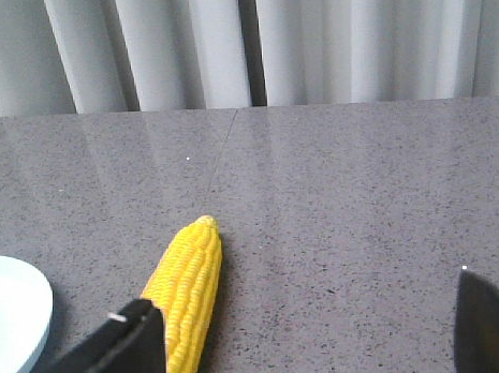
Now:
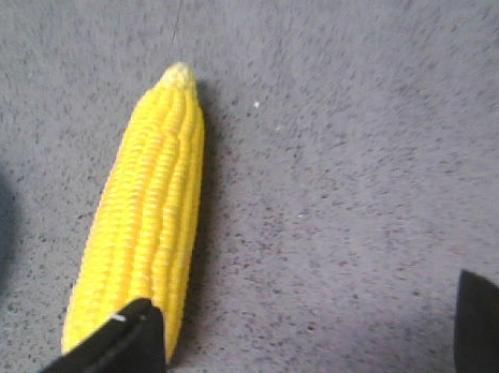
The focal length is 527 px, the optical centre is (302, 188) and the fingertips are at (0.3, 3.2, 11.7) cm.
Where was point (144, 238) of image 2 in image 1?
[177, 304]
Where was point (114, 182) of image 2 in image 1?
[157, 275]
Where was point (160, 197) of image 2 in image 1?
[190, 282]
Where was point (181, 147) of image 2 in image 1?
[207, 257]
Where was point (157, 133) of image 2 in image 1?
[190, 246]
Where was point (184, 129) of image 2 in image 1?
[209, 247]
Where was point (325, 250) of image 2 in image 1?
[310, 337]
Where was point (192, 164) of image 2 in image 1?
[213, 270]
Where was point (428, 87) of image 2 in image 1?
[387, 236]
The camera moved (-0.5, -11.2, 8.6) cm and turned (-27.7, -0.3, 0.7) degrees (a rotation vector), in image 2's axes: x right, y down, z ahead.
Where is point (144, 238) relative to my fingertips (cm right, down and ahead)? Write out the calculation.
Match in image 1: (177, 304)
Lens distortion: small
Corrected for the turn = (177, 304) rotated by (27.7, 0.3, -0.7) degrees = (178, 46)
Disparity in y = 46 - 238 = -192 px
Pixels from centre = 46 - 188 = -142 px
Depth = (focal length · move down - pixels from centre · move ahead) / disparity = (527 · (-11.2) - (-142) · 8.6) / (-192) = (-5902.4 - (-1221.2)) / (-192) = -4681.2 / (-192) = 24.4 cm
Right of the camera = (x - centre x) · depth / focal length = (144 - 302) · 24.4 / 527 = -7.3 cm
Down from the camera = (y - centre y) · depth / focal length = (238 - 188) · 24.4 / 527 = 2.3 cm
From the fingertips = (right, down, depth) - fingertips = (-7.3, 2.3, 24.4) - (0.3, 3.2, 11.7) = (-7.6, -0.9, 12.7) cm
Between the fingers? no
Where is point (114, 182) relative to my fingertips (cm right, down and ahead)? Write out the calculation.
Match in image 1: (157, 275)
Lens distortion: small
Corrected for the turn = (157, 275) rotated by (27.7, 0.3, -0.7) degrees = (154, 15)
Disparity in y = 15 - 182 = -167 px
Pixels from centre = 15 - 188 = -173 px
Depth = (focal length · move down - pixels from centre · move ahead) / disparity = (527 · (-11.2) - (-173) · 8.6) / (-167) = (-5902.4 - (-1487.8)) / (-167) = -4414.6 / (-167) = 26.4 cm
Right of the camera = (x - centre x) · depth / focal length = (114 - 302) · 26.4 / 527 = -9.4 cm
Down from the camera = (y - centre y) · depth / focal length = (182 - 188) · 26.4 / 527 = -0.3 cm
From the fingertips = (right, down, depth) - fingertips = (-9.4, -0.3, 26.4) - (0.3, 3.2, 11.7) = (-9.7, -3.5, 14.7) cm
Between the fingers? no
